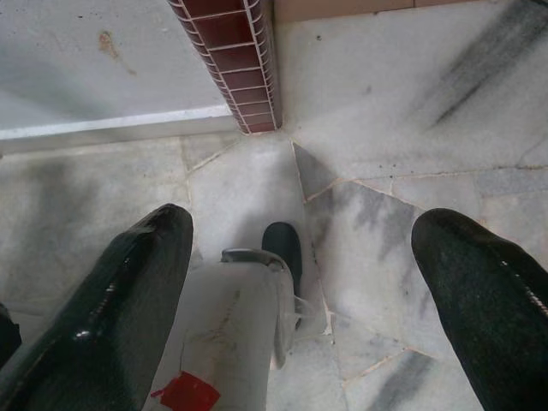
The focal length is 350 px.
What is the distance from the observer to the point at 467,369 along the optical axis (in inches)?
3.04

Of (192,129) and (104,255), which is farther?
(192,129)

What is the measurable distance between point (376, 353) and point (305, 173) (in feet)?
1.16

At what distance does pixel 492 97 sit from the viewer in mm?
639

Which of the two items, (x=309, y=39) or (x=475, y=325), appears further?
(x=309, y=39)

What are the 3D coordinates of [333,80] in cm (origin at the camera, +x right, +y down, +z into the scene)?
(11.5, -23.6, 65.9)

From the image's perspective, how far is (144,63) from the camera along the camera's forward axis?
41.1 centimetres

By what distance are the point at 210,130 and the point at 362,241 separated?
1.159 ft

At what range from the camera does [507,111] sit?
0.64m

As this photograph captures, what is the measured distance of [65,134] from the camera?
609 millimetres

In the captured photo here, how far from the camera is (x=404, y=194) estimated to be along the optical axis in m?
0.64

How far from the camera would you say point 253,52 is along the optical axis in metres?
0.35

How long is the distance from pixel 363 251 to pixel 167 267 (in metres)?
0.59

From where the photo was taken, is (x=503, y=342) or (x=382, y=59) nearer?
(x=503, y=342)

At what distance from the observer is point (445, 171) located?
63.5cm

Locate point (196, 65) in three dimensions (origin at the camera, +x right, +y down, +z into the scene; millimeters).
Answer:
(-96, -170, 424)

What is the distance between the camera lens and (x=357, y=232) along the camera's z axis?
0.64 m

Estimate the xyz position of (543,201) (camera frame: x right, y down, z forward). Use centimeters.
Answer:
(48.8, -0.3, 61.8)

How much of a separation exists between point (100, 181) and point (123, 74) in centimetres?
31.2

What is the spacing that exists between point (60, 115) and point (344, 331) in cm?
61.2

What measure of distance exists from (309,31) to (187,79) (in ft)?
1.06
